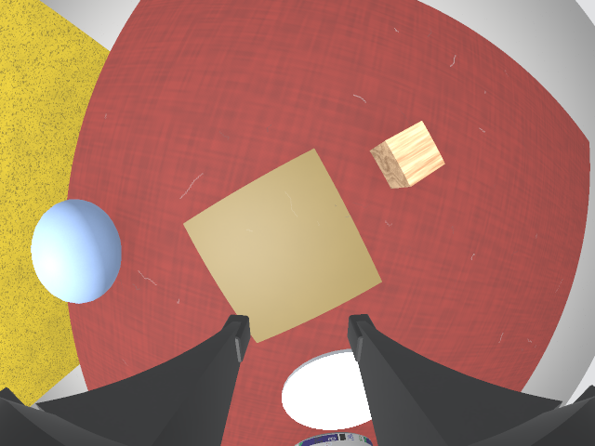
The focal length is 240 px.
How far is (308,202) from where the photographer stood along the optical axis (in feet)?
0.441

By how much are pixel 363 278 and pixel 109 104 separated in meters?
0.225

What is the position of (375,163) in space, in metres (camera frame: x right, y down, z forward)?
(0.047, -0.036, 0.136)

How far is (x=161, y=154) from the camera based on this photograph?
0.440 feet

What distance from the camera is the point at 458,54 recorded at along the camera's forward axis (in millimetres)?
127

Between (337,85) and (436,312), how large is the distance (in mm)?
170

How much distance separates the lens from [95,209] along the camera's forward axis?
0.353 feet

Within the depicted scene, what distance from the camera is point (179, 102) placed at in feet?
0.429

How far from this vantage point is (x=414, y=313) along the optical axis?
0.480 ft

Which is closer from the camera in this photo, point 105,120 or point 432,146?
point 432,146

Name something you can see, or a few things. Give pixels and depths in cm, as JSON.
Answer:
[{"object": "block", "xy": [407, 156], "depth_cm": 11.0}, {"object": "tile", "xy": [284, 247], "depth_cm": 13.7}, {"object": "ball", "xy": [76, 251], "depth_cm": 8.7}, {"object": "coaster", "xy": [327, 392], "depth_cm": 14.8}]

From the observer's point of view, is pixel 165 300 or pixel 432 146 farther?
pixel 165 300

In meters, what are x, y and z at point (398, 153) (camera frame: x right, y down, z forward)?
(0.051, -0.035, 0.110)

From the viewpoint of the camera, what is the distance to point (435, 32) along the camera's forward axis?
0.125 metres

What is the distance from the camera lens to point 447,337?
0.490ft

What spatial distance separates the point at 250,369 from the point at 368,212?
5.40 inches

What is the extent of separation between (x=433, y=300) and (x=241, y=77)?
0.200 m
